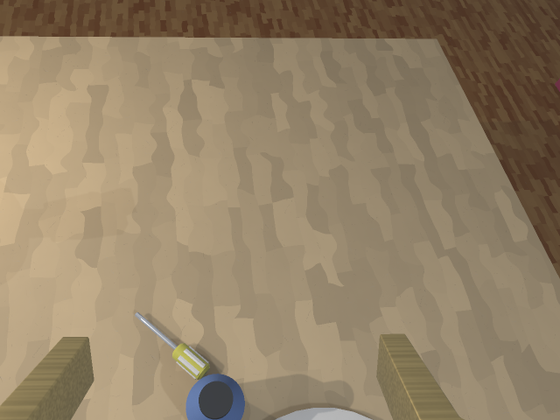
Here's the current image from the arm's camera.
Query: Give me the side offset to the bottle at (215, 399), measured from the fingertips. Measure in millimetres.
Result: 35 left
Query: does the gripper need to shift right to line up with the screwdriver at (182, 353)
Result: No.
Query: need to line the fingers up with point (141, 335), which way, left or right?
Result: left
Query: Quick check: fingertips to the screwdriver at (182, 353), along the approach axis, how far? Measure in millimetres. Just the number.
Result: 305
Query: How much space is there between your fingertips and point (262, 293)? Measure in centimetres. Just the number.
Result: 42.3
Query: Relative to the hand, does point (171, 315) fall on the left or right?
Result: left
